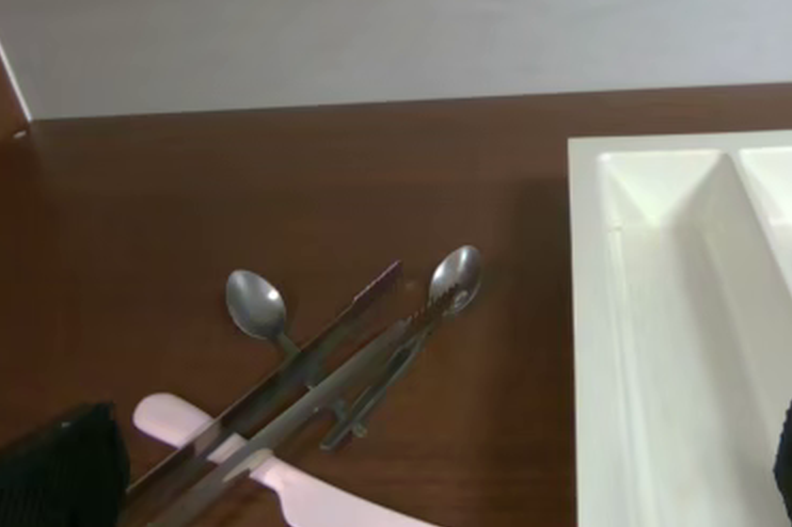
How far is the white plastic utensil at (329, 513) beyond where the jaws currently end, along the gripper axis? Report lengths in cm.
11.8 cm
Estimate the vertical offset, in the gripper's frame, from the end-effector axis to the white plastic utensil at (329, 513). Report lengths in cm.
down 16.2 cm
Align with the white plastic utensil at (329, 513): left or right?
left
